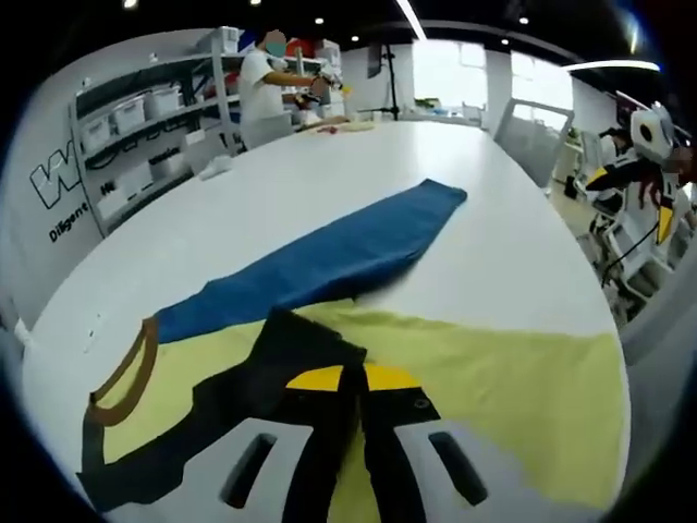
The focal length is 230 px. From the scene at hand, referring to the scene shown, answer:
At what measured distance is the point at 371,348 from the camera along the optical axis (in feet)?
0.472

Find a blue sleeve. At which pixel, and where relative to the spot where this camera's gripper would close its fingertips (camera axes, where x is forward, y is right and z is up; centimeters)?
(338,251), offset (10.8, -1.2, 6.0)

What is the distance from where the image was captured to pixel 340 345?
0.127 meters

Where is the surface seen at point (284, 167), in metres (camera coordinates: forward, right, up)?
(0.569, -0.183, 0.252)

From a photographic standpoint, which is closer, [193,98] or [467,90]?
[193,98]

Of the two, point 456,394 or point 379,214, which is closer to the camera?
point 456,394

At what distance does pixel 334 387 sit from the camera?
8.4cm

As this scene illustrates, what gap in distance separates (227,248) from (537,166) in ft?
3.187

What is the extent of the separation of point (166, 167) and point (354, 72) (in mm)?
4440

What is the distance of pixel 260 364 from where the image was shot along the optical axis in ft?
0.412

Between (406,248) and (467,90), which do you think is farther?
(467,90)

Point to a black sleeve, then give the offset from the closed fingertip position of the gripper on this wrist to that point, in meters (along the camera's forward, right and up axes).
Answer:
[289, 365], offset (-0.003, -0.034, -0.010)

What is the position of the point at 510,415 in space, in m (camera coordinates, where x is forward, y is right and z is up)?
(0.090, 0.094, -0.092)

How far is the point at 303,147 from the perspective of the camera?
0.789m

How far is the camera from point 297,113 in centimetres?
183.6

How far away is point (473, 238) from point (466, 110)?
207.04 inches

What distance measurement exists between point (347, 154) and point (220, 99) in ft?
6.666

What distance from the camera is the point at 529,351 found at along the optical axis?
4.72 inches

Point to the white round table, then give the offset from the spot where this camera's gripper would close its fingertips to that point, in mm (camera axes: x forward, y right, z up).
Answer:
(512, 251), offset (87, 179, 61)

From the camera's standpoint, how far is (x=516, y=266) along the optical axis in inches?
7.59

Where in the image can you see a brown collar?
(125,376)
